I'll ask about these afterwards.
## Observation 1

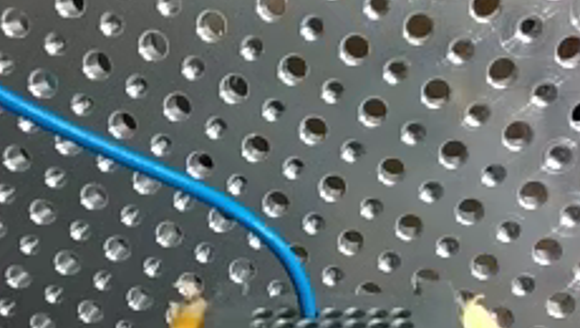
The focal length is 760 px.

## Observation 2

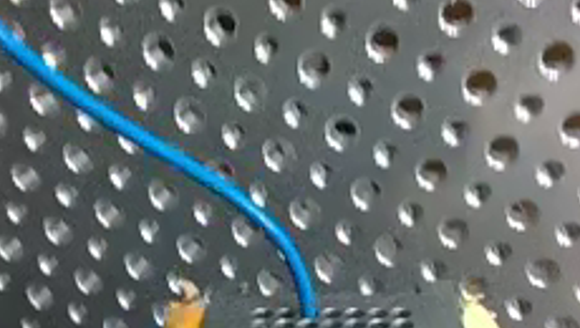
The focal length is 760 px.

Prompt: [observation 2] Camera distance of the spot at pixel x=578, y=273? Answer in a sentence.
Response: The distance between the lens and the spot at pixel x=578, y=273 is 0.216 meters.

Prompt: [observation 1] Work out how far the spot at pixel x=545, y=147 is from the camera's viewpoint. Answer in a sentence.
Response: The spot at pixel x=545, y=147 has a depth from the camera of 0.233 meters.

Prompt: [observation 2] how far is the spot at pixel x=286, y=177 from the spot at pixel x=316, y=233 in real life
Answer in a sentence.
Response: The spot at pixel x=286, y=177 lies at a distance from the spot at pixel x=316, y=233 of about 0.020 meters.

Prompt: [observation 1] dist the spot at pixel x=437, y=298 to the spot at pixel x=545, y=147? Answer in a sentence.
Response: The direct distance between the spot at pixel x=437, y=298 and the spot at pixel x=545, y=147 works out to 0.129 meters.

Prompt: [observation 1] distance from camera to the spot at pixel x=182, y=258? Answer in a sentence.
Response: The scene depth at the spot at pixel x=182, y=258 is 0.264 meters.

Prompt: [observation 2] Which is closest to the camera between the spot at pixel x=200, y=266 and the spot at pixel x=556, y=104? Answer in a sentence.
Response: Of the spot at pixel x=200, y=266 and the spot at pixel x=556, y=104, nearest the camera position is the spot at pixel x=556, y=104.

